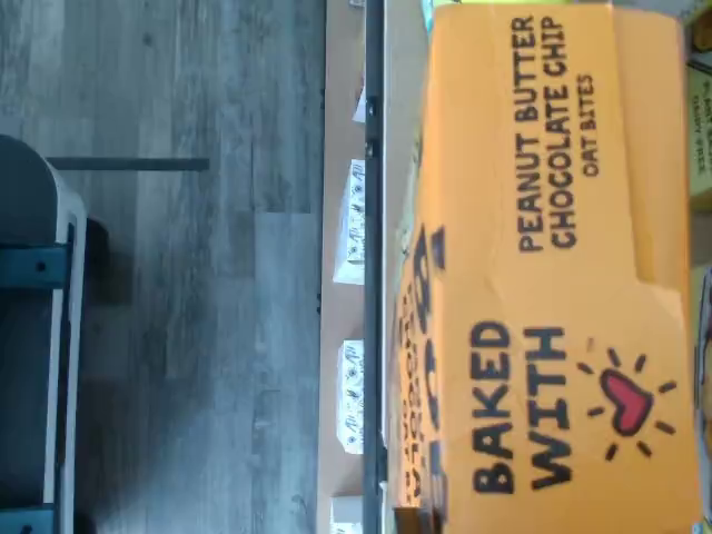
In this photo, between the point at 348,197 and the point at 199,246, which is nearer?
the point at 348,197

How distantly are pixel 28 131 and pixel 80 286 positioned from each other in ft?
1.314

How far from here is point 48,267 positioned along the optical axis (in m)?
0.624

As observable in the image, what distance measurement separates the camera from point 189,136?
1.013 meters

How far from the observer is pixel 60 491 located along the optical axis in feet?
2.167

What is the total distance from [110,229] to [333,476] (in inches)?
18.74

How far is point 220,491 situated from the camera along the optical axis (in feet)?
3.068

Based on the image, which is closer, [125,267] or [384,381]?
[384,381]

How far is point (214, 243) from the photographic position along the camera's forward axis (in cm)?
99.0

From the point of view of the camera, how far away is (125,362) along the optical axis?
0.952 m

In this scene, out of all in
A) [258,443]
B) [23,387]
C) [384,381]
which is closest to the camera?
[384,381]

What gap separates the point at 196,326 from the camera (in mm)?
969

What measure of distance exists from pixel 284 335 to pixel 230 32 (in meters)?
0.477

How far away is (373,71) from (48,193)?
46.3 centimetres

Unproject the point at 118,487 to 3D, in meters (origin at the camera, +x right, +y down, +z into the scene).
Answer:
(-0.338, 0.285, 0.925)

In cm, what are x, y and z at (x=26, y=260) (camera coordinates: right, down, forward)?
(-31.4, -1.7, 62.5)

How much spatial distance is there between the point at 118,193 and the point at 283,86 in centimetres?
29.5

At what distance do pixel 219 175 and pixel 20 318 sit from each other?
16.80 inches

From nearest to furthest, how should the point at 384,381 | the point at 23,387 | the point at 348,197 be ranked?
the point at 384,381
the point at 23,387
the point at 348,197

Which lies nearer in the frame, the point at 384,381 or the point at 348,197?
the point at 384,381

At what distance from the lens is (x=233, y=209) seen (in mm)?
1001

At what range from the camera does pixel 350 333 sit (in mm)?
903

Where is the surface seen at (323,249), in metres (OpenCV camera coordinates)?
(-0.060, -0.042, 0.942)
